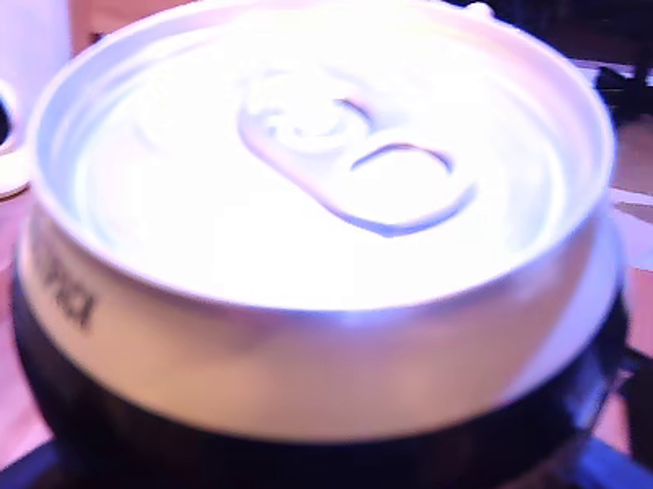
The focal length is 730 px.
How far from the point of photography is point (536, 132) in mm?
71

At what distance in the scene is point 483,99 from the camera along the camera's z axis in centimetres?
7.5

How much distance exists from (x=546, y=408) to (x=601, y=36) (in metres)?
2.961

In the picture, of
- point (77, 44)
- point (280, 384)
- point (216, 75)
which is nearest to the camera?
point (280, 384)

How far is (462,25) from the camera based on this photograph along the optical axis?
8.3cm

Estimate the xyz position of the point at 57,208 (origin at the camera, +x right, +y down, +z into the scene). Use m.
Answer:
(-0.023, -0.003, 0.062)

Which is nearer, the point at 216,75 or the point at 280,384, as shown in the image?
the point at 280,384

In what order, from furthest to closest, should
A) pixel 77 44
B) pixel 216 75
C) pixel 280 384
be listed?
pixel 77 44 > pixel 216 75 > pixel 280 384

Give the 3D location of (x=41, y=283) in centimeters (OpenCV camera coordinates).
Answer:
(-2.6, 0.3, 6.5)

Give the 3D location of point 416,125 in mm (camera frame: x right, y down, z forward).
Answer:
(9, -11, 72)

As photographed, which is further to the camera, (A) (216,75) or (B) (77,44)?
(B) (77,44)

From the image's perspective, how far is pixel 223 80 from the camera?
77mm

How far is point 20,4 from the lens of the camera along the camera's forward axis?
2.797 ft

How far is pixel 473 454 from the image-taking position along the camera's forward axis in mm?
61

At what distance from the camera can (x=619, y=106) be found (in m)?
2.338

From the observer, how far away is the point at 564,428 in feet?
0.228

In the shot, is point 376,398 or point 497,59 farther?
point 497,59

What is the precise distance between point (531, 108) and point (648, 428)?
0.820 ft

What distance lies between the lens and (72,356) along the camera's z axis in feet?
0.204

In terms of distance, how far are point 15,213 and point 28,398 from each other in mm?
260

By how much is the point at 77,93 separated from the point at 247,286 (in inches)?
1.20

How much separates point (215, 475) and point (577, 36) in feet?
9.789

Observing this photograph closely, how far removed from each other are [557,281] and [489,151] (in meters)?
0.014
